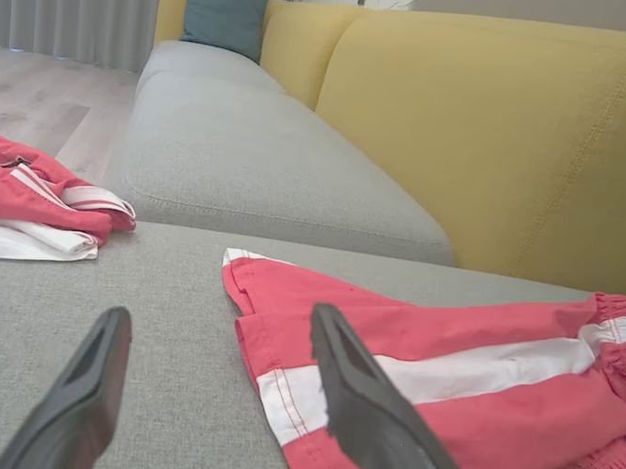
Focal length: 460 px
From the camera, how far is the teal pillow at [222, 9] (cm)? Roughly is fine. ~259 centimeters
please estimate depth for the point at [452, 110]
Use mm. ~951 millimeters
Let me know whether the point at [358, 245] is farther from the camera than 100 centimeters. no
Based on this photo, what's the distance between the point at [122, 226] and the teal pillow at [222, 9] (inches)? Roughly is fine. ~100 inches
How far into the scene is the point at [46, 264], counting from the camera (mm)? ~322 millimeters
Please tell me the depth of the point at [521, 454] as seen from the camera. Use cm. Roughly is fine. ~25 centimeters
